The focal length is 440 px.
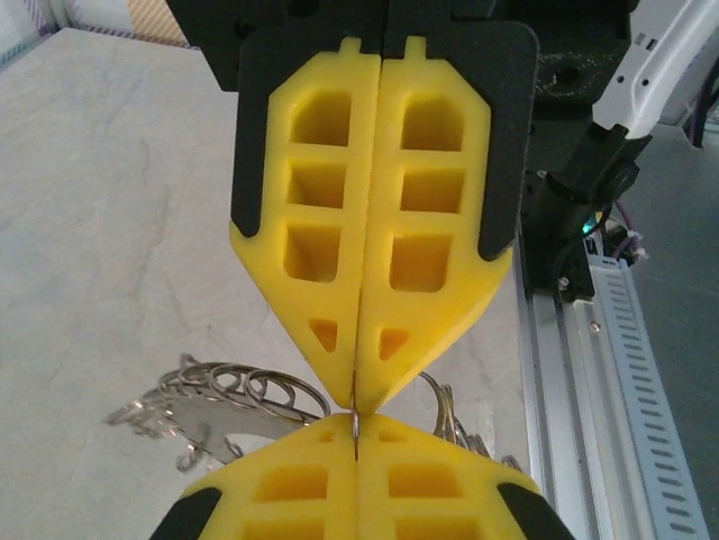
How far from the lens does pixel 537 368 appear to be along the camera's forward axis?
1.295 feet

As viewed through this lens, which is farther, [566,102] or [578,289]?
[578,289]

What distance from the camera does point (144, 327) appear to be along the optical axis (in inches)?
15.10

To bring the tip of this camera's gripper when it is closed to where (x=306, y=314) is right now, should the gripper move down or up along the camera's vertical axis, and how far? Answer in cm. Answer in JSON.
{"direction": "up", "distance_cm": 2.8}

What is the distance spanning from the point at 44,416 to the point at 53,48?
59.7cm

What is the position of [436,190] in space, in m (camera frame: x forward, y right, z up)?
(0.078, 0.015, 0.014)

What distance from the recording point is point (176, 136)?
554mm

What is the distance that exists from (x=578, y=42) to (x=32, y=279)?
465 mm

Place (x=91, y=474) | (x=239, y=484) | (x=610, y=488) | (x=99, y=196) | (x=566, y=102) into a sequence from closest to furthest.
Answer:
1. (x=239, y=484)
2. (x=566, y=102)
3. (x=91, y=474)
4. (x=610, y=488)
5. (x=99, y=196)

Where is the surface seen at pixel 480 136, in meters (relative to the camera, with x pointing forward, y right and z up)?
(0.073, 0.021, 0.022)

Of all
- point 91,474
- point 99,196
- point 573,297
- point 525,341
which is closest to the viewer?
point 91,474

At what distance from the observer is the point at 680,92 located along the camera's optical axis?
2.159 ft

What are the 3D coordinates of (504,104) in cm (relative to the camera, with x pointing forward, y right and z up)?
(7.3, 2.5, 2.8)

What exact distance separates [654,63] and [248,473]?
1.375ft

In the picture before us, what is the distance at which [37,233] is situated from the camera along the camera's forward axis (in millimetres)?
437

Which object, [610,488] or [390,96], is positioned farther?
[610,488]

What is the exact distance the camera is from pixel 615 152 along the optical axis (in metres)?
0.379

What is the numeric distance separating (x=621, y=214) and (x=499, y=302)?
224mm

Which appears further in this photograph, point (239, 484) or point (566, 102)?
point (566, 102)

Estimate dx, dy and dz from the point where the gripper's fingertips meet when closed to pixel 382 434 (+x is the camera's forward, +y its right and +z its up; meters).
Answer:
(-0.012, 0.005, 0.005)

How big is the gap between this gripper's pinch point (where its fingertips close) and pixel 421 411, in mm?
284

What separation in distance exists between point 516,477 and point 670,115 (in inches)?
32.39

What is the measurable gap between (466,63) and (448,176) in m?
0.019

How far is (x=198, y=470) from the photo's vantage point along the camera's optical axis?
1.038 ft

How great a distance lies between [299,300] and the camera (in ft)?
0.255

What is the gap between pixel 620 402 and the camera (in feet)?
1.249

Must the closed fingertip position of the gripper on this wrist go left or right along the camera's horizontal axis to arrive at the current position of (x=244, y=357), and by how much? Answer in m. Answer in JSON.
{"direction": "left", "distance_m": 0.093}
